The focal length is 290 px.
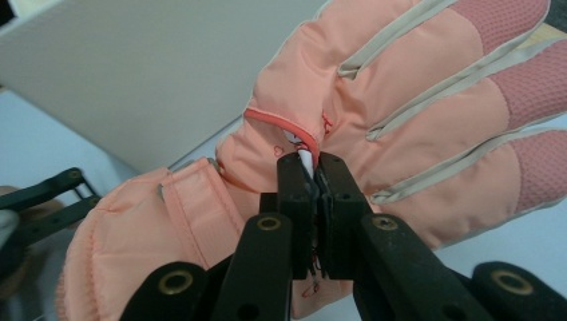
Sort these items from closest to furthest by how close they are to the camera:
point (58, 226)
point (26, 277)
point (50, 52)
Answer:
point (50, 52), point (58, 226), point (26, 277)

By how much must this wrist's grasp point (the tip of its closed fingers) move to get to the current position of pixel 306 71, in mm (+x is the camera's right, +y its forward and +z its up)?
(1, 4, 44)

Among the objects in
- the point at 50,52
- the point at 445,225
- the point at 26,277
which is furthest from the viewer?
the point at 26,277

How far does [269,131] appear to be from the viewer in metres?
0.12

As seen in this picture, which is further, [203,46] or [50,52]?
[203,46]

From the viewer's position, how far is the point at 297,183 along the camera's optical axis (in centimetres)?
8.6

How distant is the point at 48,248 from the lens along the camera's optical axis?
22.9cm

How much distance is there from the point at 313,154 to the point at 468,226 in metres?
0.06

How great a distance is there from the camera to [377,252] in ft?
0.20

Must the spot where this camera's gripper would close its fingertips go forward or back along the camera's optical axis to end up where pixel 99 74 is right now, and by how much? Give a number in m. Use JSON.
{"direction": "forward", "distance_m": 0.043}

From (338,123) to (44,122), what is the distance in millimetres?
313

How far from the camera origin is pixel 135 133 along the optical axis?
19.7 cm

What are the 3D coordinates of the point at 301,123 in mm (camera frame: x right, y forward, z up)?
(7, 111, 14)

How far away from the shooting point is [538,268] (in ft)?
0.57

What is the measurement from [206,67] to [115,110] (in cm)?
6.3

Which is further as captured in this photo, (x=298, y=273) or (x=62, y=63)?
(x=62, y=63)

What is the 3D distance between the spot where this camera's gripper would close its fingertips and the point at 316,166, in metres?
0.01

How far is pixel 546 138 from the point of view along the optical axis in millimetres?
98

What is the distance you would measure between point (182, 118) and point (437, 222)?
17.9cm

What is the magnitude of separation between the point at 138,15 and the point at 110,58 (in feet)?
0.09

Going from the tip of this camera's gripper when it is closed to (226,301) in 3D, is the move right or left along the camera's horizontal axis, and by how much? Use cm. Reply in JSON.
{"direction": "left", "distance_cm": 1.9}

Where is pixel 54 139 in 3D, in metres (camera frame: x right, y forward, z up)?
(-0.221, 0.279, 0.021)

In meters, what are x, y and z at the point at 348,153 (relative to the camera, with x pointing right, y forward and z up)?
(0.027, 0.119, 0.003)

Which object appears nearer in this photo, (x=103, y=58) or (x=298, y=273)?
(x=298, y=273)

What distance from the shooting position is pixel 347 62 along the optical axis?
119mm

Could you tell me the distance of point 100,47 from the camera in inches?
5.77

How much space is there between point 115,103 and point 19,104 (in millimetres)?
225
